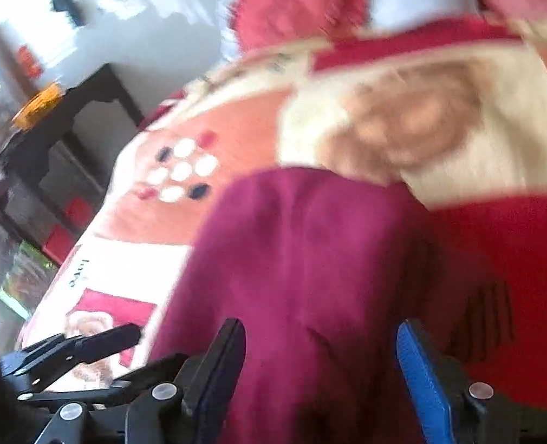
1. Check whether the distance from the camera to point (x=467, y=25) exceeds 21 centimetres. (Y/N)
Y
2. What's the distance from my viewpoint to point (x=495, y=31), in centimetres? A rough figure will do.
33
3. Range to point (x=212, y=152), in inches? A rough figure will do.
18
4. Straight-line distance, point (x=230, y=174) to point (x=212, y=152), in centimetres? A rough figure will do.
6
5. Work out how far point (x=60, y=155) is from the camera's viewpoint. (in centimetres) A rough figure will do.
210
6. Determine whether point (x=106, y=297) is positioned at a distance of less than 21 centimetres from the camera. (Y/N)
N
